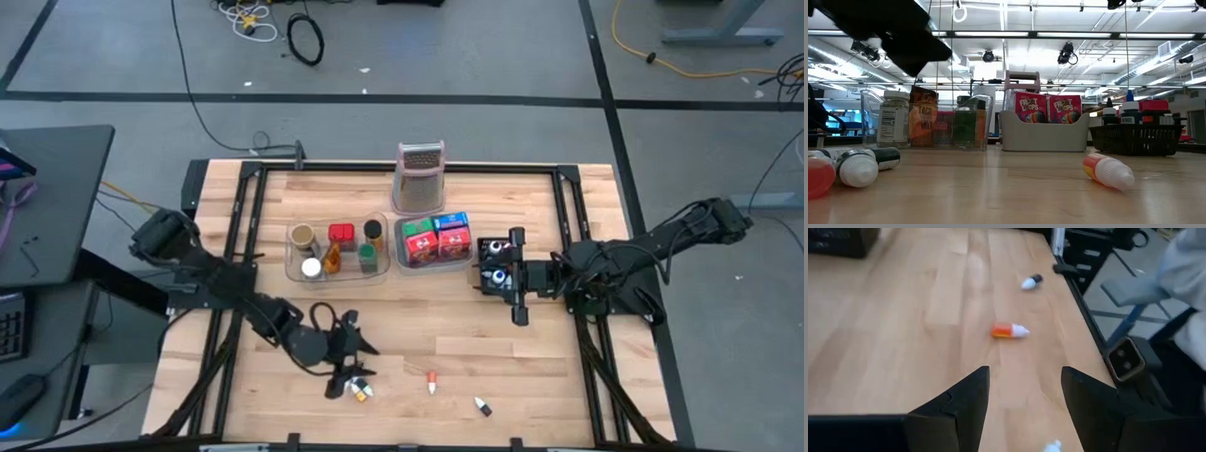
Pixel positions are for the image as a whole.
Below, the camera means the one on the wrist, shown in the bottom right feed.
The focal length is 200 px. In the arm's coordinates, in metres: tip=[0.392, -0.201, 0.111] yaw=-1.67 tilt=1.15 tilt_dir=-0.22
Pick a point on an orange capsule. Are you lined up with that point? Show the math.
Orange capsule: at (1009, 332)
Where the gripper would land if lowered vertically: (990, 445)
Offset right in the image ≈ 0.012 m
Offset up in the image ≈ 0.132 m
Image right, in the arm's axes = (cos(yaw), sin(yaw)) = (cos(-1.67), sin(-1.67)) = (-0.099, -0.995)
Image up, in the arm's axes = (-sin(yaw), cos(yaw)) = (0.995, -0.099)
Move = offset right * image right + offset up * image up = 0.012 * (-0.099, -0.995) + 0.132 * (0.995, -0.099) = (0.130, -0.025) m
New position = tip + move = (0.392, -0.201) + (0.130, -0.025) = (0.522, -0.226) m
Distance to move = sqrt(0.130^2 + (-0.025)^2) = 0.132 m
Lined up (within 0.02 m)? 0.132 >= 0.02, so no
